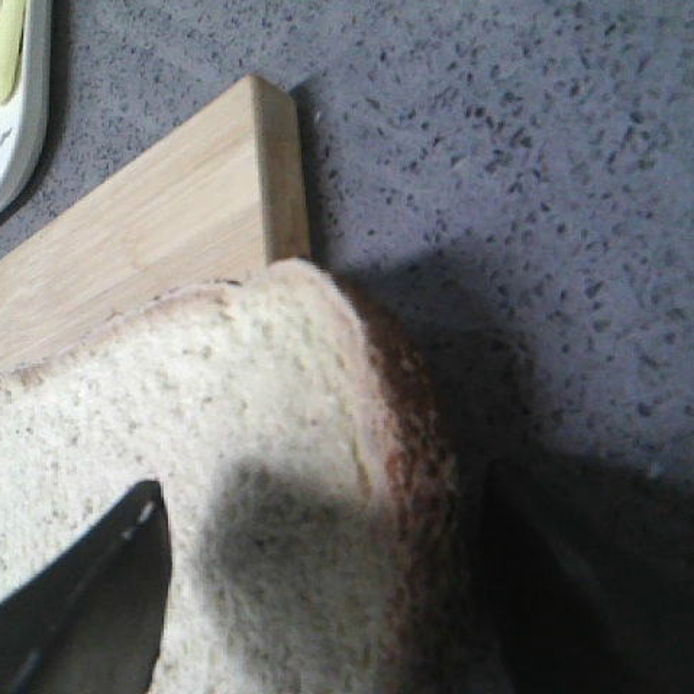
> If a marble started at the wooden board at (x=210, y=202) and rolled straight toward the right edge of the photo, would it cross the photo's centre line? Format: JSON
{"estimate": "yes"}
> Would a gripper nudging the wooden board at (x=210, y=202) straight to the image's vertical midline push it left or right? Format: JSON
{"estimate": "right"}
